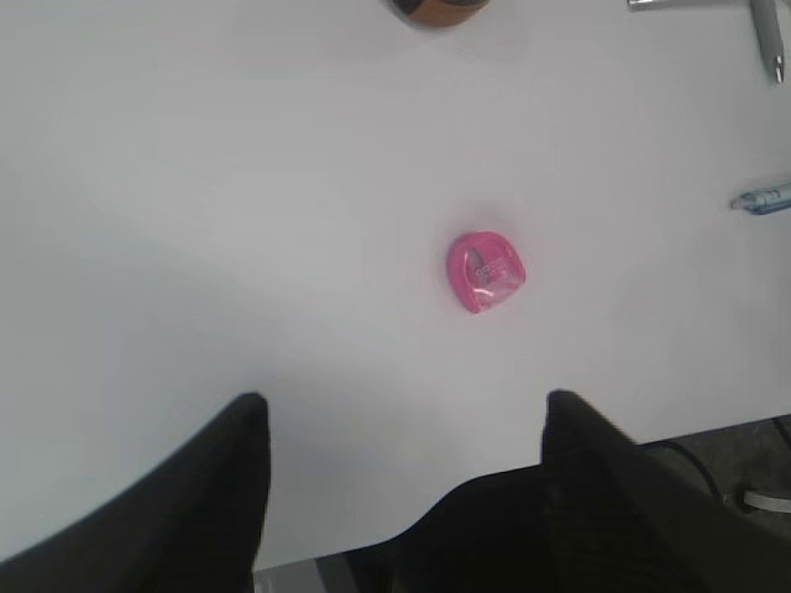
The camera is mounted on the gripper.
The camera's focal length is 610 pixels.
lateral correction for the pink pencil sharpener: 4.3 cm right.
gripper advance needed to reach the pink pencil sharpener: 19.7 cm.
